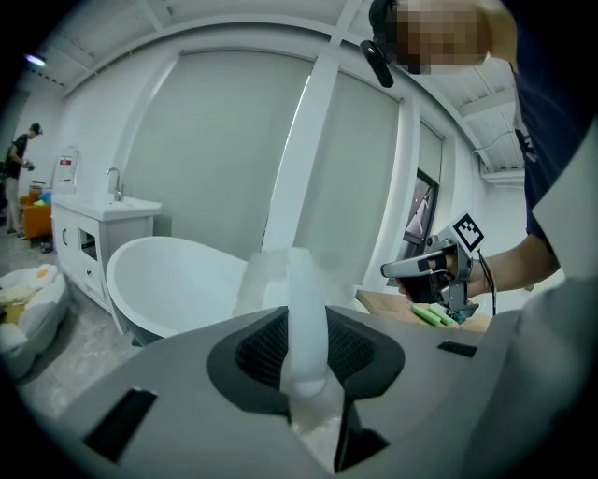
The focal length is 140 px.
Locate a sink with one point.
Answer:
(98,224)

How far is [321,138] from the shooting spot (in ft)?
3.254

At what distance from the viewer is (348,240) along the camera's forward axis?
1.186 m

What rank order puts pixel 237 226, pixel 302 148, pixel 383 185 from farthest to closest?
pixel 383 185 > pixel 237 226 > pixel 302 148

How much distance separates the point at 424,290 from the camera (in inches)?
7.42

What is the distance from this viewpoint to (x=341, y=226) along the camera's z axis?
115.3 cm

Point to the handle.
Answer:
(306,313)

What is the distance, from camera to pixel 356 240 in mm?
1200

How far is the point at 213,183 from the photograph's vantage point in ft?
2.998

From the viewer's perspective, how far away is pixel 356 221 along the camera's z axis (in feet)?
3.819

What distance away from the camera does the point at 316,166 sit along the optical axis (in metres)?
1.030

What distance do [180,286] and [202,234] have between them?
18.24 inches

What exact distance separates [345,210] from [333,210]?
0.359 feet

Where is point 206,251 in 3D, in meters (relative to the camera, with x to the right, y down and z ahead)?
(-0.598, 0.077, 0.799)

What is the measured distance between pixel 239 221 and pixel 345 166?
947 millimetres

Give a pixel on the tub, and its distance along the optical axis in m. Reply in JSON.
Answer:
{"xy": [173, 281], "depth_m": 0.595}

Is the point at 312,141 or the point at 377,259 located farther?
the point at 377,259

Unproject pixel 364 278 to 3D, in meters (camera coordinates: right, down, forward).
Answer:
(0.621, 0.382, 1.276)

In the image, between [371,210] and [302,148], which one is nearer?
[302,148]

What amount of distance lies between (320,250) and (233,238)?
706 millimetres
